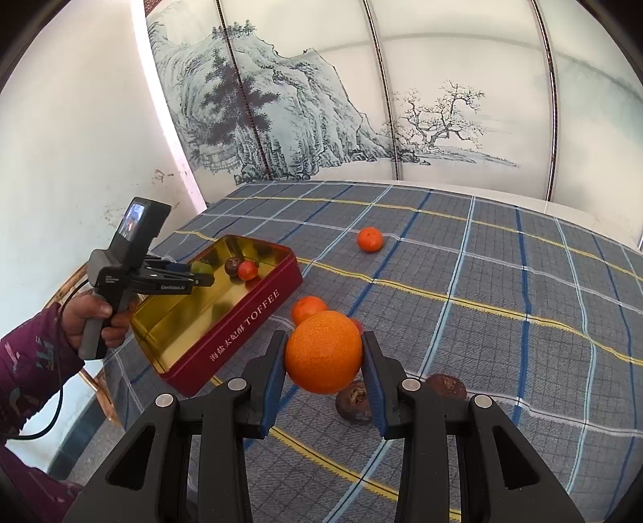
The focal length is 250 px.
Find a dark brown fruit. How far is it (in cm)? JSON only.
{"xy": [447, 386], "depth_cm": 17.0}
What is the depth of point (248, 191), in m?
0.787
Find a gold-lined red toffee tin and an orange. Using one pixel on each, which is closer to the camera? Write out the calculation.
Gold-lined red toffee tin: pixel (186, 336), depth ≈ 30.9 cm
Orange: pixel (322, 356), depth ≈ 9.8 cm
Depths: 9.8 < 30.9
Closer to the camera: orange
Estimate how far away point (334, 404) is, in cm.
20.6
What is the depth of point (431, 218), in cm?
42.0
